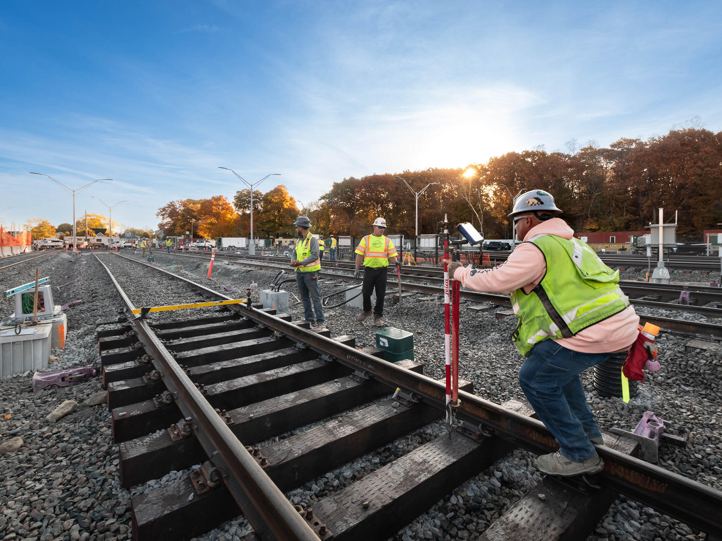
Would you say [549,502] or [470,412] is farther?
[470,412]

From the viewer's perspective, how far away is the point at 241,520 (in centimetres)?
235

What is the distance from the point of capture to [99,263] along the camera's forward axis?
2696 cm

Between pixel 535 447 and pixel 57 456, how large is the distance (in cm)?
349

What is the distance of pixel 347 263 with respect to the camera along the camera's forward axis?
19.5m

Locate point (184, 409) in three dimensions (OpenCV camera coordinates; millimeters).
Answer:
(-1399, 1103, 3144)

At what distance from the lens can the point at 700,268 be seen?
52.4ft

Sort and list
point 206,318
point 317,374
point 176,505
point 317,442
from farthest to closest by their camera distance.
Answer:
point 206,318 > point 317,374 > point 317,442 > point 176,505

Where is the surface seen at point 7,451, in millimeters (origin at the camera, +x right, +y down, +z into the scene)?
(-2742, 1409, 3089)

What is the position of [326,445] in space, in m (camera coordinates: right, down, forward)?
(-0.23, 1.19, 2.69)

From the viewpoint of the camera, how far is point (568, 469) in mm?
2250

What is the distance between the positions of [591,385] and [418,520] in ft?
8.99

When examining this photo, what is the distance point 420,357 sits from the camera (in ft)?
16.9

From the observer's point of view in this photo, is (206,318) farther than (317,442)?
Yes

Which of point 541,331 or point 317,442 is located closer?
point 541,331

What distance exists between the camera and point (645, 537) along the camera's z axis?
7.10ft

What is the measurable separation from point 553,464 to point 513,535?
54 cm

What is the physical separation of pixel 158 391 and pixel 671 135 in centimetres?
5734

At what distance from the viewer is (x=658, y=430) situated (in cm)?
294

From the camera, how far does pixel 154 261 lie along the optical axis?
28807 mm

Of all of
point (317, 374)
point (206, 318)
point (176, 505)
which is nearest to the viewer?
point (176, 505)

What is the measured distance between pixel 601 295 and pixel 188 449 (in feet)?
9.29

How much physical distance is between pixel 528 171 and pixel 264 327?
52012 mm
